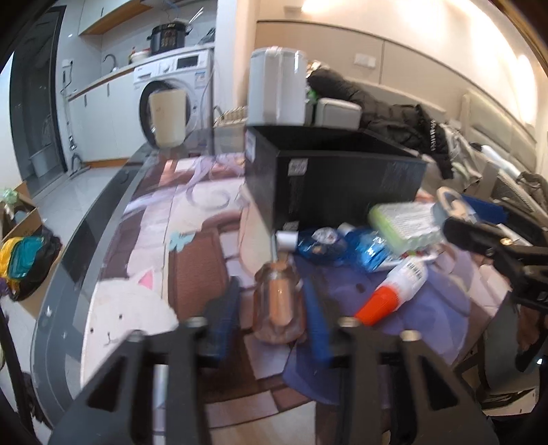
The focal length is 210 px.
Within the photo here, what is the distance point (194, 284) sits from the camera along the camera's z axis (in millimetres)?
133

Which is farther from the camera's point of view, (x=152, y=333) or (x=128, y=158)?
(x=128, y=158)

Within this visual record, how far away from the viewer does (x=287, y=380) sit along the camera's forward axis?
87 millimetres

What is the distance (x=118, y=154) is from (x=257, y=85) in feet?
5.695

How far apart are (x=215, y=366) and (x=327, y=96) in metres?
1.303

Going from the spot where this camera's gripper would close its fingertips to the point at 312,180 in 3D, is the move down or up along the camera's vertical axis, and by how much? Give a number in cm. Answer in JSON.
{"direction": "up", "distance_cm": 6.8}

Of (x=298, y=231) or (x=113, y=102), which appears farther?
(x=113, y=102)

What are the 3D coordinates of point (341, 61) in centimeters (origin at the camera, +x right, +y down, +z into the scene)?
(53.4, -130.1, 120.0)

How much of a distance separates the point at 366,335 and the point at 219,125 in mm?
1081

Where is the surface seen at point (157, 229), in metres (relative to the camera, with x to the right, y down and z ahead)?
(-0.108, 0.002, 0.176)

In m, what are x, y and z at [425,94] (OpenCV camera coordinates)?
(1.302, -1.142, 1.167)

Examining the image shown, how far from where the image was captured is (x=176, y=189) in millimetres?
238

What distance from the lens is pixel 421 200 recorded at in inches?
10.26

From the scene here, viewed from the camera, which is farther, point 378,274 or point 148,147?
point 148,147

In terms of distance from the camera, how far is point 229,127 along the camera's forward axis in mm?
550

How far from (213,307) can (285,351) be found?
4.7cm

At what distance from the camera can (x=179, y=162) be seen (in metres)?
0.315

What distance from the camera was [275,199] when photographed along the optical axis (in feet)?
0.484

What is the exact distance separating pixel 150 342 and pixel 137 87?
160.8cm

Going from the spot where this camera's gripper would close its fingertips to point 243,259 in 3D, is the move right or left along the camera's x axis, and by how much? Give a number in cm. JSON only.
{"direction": "left", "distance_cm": 2.2}

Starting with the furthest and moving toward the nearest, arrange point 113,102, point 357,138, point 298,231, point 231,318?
1. point 113,102
2. point 357,138
3. point 298,231
4. point 231,318

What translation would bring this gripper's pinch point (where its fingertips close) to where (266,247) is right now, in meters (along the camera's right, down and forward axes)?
(-0.005, -0.019, 0.036)

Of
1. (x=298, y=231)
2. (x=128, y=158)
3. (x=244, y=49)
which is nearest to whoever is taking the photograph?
(x=298, y=231)

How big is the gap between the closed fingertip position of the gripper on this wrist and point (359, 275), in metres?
0.067

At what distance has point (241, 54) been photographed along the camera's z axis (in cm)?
101.1

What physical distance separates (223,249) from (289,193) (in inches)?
2.63

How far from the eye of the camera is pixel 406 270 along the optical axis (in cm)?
12.3
